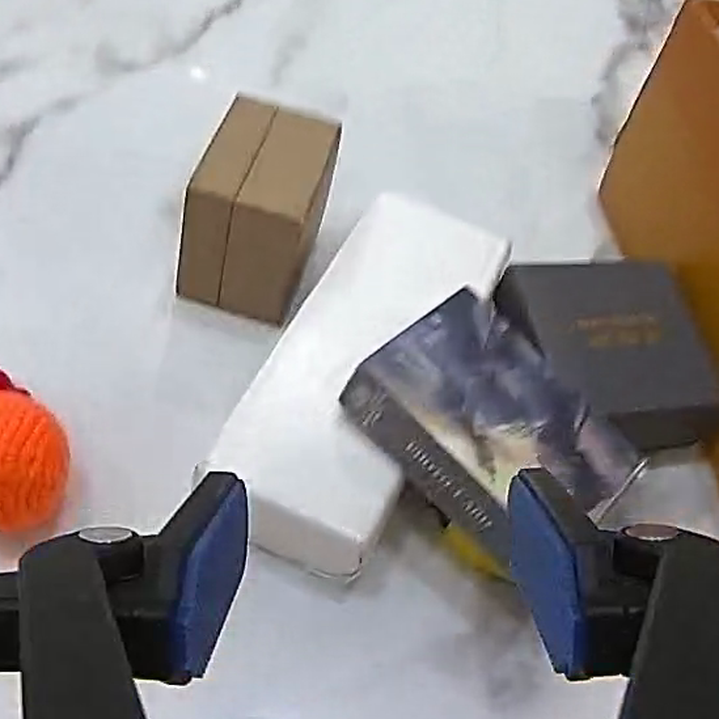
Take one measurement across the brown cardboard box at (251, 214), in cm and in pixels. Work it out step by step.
Real size ≈ 7.9 cm
Endpoints: (223, 314), (283, 105)
Size in pixels = sqrt((283 - 223)^2 + (314 - 105)^2) = 217 px
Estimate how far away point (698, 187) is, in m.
0.37
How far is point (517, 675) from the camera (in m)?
0.28
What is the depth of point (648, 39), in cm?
57.4
